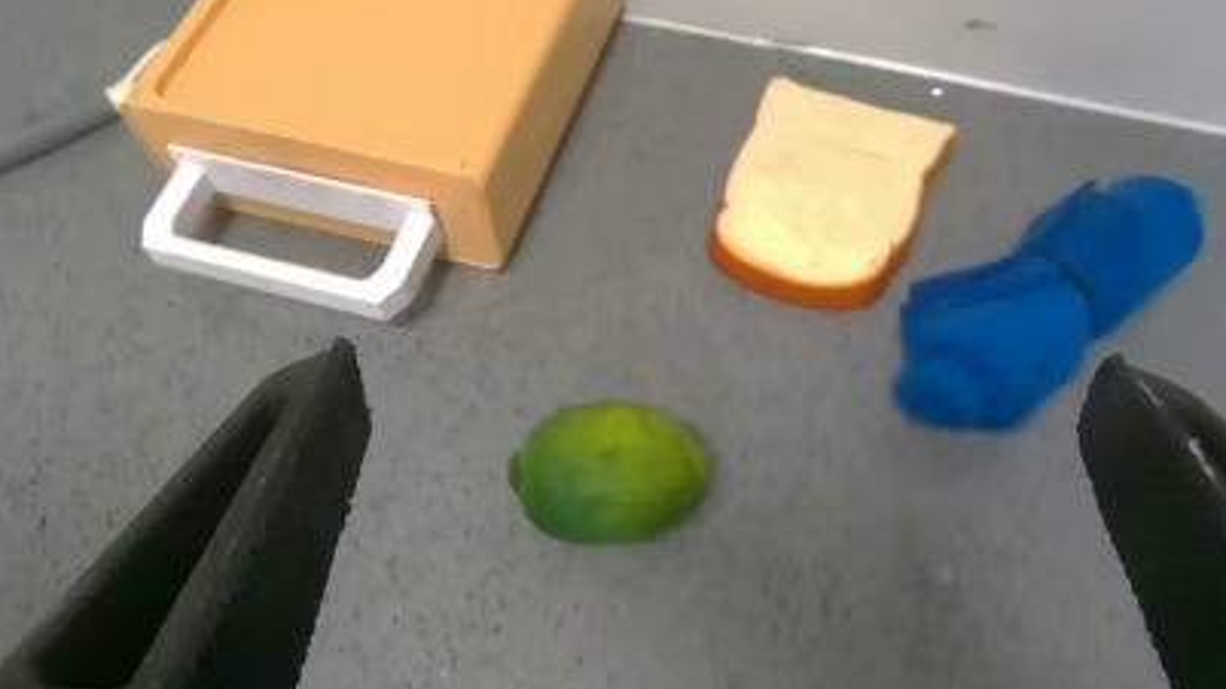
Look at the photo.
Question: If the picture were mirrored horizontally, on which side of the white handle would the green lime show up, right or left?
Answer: left

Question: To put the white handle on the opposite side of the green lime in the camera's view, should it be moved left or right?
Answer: right

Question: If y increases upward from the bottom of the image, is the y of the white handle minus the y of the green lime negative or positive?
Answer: positive

